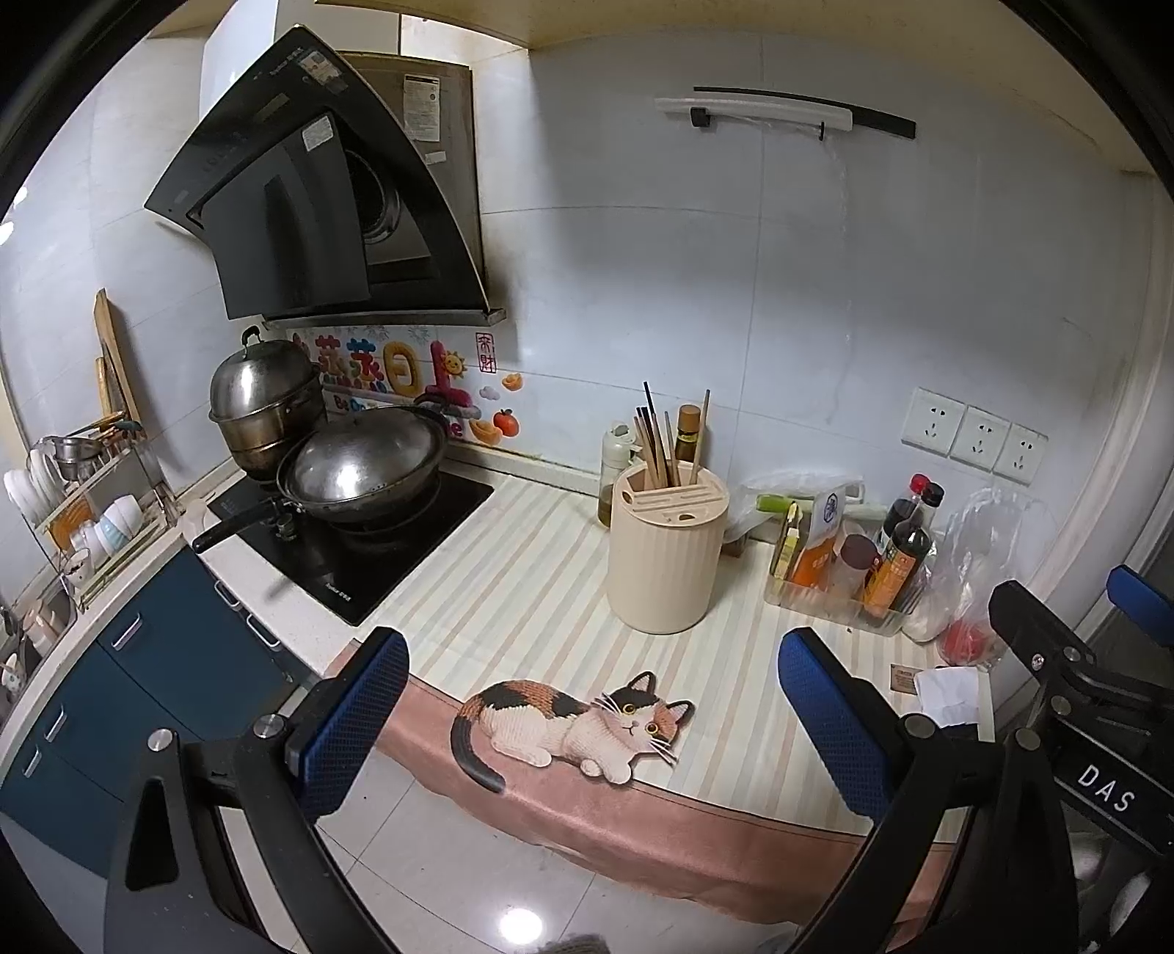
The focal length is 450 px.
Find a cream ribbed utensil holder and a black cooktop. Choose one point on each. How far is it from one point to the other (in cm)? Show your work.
Cream ribbed utensil holder: pixel (666, 534), depth ≈ 50.2 cm
Black cooktop: pixel (348, 571), depth ≈ 68.9 cm
Gap in the image plane ≈ 50.5 cm
Depth gap = 68.9 - 50.2 = 18.7 cm
Straight-line distance = √(gap in the image plane² + depth gap²) = √(50.5² + 18.7²) = 53.9 cm
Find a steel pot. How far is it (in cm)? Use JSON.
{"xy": [266, 392], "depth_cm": 74.8}
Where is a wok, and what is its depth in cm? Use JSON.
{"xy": [365, 468], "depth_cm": 69.7}
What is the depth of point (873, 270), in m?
0.445
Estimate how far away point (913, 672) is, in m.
0.512
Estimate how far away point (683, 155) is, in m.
0.467
